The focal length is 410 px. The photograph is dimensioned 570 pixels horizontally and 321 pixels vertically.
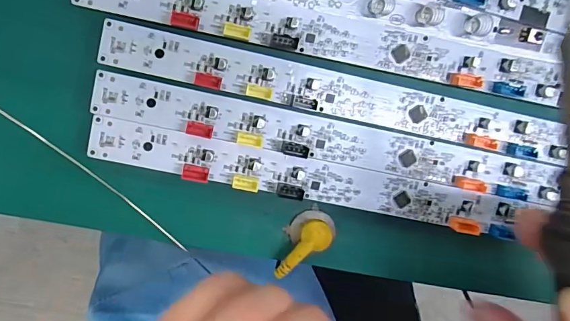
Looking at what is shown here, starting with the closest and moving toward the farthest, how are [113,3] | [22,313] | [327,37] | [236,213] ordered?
[113,3] → [327,37] → [236,213] → [22,313]

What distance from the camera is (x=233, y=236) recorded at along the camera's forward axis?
228 mm

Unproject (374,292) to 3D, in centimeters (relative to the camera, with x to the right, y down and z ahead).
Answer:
(7.3, 11.0, 36.4)

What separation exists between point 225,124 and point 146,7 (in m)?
0.07

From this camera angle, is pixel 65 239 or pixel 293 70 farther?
pixel 65 239

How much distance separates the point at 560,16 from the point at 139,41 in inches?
8.31

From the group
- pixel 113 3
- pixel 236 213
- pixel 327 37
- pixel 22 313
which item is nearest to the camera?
pixel 113 3

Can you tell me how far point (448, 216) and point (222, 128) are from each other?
0.13m

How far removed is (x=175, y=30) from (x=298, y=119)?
0.07m

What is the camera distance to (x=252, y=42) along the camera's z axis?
7.76 inches

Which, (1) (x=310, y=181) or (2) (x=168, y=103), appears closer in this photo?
(2) (x=168, y=103)

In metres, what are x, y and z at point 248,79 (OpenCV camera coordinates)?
(-0.018, -0.040, 0.200)

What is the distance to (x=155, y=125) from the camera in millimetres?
194

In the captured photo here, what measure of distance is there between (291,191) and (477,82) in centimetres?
10.8

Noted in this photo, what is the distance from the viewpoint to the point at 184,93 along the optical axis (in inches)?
7.66

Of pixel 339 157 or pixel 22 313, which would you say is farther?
pixel 22 313

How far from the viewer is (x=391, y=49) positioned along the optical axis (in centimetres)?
21.0

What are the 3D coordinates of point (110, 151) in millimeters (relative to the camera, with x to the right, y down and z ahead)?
(-85, -5, 192)

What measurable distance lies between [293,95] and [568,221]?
11.7 cm

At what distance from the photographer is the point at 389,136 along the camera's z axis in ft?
0.72

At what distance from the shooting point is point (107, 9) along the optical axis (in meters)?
0.18

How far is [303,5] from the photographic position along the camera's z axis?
0.20 metres

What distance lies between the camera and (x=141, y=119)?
19.2 centimetres
